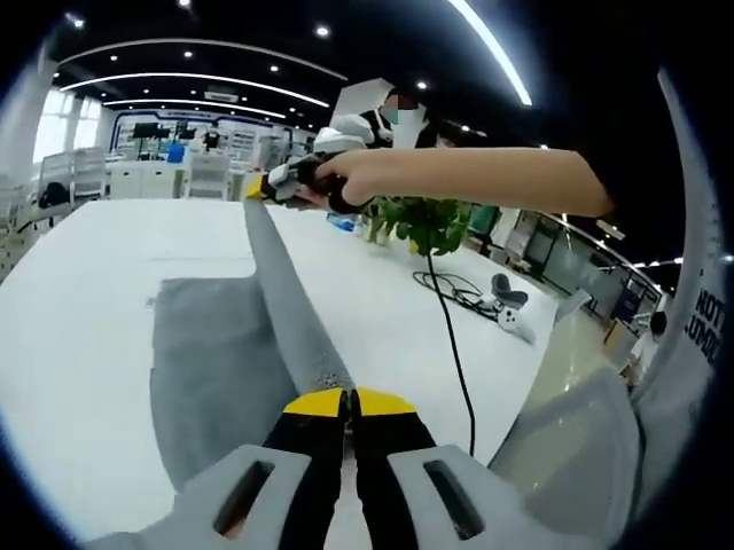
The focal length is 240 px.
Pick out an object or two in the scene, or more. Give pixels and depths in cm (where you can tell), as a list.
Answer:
- table (80, 298)
- grey towel (224, 344): 27.1 cm

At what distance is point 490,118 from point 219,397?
4.413 metres

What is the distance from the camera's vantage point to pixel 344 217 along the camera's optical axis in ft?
3.293

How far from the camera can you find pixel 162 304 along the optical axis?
28.0 cm

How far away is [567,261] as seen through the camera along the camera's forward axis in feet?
14.780

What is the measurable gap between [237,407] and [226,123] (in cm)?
690.3

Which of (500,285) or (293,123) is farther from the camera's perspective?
(293,123)

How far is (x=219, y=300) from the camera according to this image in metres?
0.344

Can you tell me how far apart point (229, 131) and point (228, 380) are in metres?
6.793

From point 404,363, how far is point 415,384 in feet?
0.142

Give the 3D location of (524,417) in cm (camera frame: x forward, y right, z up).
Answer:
(27.9, 26.6, -22.5)

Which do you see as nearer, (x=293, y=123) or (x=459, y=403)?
(x=459, y=403)

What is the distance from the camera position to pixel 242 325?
31.5 centimetres

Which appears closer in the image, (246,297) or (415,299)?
(246,297)

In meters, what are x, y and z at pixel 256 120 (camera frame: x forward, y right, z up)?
(4.946, -2.715, 4.118)

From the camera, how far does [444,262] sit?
1.034 meters

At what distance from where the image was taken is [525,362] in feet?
1.478

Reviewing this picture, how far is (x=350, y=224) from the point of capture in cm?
99.6
